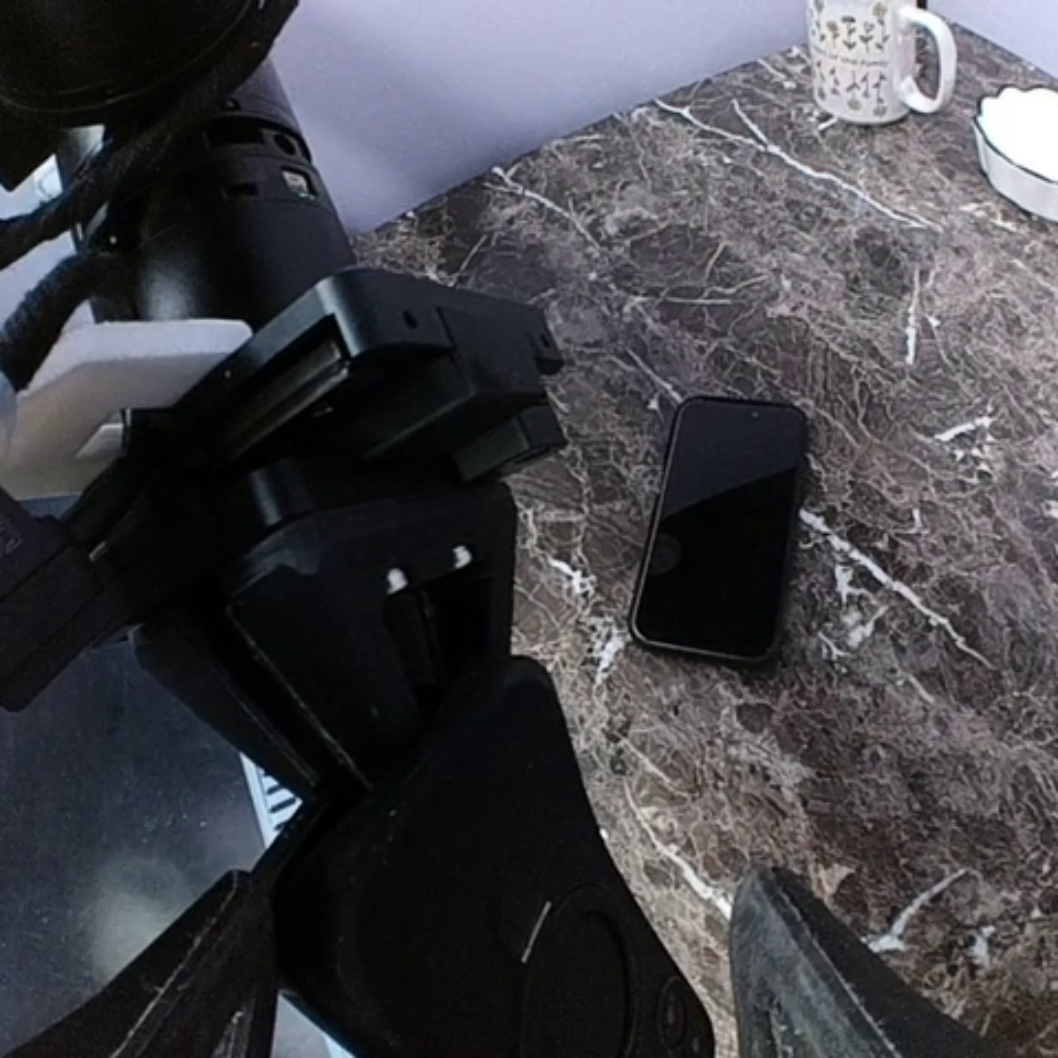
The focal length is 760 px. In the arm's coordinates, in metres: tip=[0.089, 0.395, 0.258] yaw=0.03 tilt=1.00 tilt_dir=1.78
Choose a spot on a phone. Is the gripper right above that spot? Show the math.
Phone: pixel (710, 589)
Where the gripper would land: (566, 918)
Offset right in the picture ≈ 0.038 m
Offset up in the picture ≈ 0.156 m
Picture right, in the arm's axes = (cos(yaw), sin(yaw)) = (cos(0.03), sin(0.03)) = (1.000, 0.030)
Picture up, in the arm's axes = (-sin(yaw), cos(yaw)) = (-0.030, 1.000)
Move = offset right · picture right + offset up · picture up = 0.038 · (1.000, 0.030) + 0.156 · (-0.030, 1.000) = (0.033, 0.157) m
Goal = tip + move = (0.089, 0.395) + (0.033, 0.157) = (0.122, 0.552) m
Length of the move = √(0.033² + 0.157²) = 0.160 m
Lined up (within 0.02 m)? 0.160 ≥ 0.02, so no
